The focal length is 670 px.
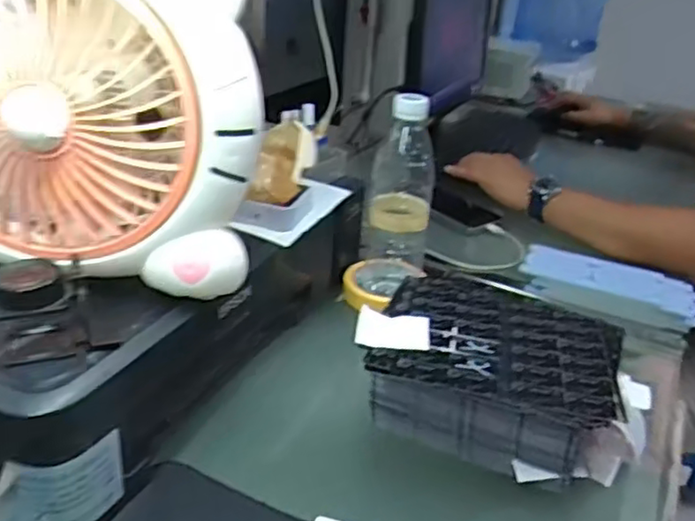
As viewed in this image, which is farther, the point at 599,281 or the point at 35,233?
the point at 599,281

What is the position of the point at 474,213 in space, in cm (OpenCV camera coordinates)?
(19.2, -7.1, 101.1)

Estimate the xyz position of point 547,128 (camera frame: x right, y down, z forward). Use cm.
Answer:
(42.2, -27.9, 141.6)

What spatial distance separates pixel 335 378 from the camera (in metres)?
0.73

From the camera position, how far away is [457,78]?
1.21m

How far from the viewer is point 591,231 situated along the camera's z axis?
3.855ft

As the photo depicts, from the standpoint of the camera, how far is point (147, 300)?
0.48 metres

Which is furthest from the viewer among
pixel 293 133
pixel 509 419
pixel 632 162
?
pixel 632 162

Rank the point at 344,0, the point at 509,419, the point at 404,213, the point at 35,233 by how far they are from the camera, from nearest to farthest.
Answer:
the point at 35,233 → the point at 509,419 → the point at 404,213 → the point at 344,0

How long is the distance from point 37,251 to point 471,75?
99.8 cm

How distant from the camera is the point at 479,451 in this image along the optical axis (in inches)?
21.02

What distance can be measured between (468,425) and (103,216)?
1.029 ft

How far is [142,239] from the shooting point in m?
0.46

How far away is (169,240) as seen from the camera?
1.512 ft

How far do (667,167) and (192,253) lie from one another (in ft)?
3.32

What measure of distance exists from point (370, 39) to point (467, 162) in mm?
851

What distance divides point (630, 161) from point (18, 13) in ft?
3.66

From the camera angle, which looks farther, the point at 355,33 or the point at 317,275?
the point at 355,33

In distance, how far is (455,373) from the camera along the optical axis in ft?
1.61

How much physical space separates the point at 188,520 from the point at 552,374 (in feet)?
0.93

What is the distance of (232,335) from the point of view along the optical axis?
557mm

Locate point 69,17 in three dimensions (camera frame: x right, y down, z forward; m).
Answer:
(-0.201, -0.175, 0.485)

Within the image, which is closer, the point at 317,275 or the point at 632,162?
the point at 317,275
